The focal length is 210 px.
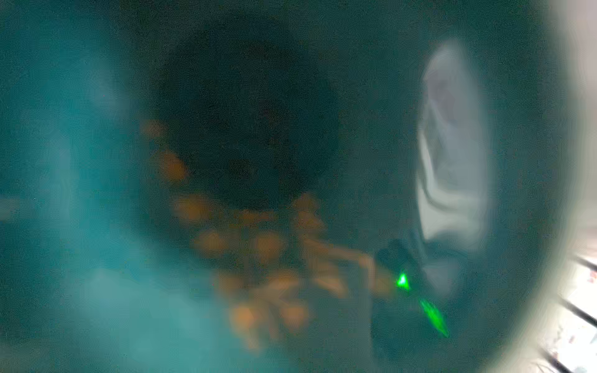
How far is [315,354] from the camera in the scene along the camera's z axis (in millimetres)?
92

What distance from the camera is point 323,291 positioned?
0.370 feet

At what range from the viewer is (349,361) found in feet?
0.187

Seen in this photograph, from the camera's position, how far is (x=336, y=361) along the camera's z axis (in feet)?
0.188

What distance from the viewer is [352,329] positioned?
98mm

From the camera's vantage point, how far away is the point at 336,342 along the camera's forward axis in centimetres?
6.3

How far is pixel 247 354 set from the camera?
0.194 feet
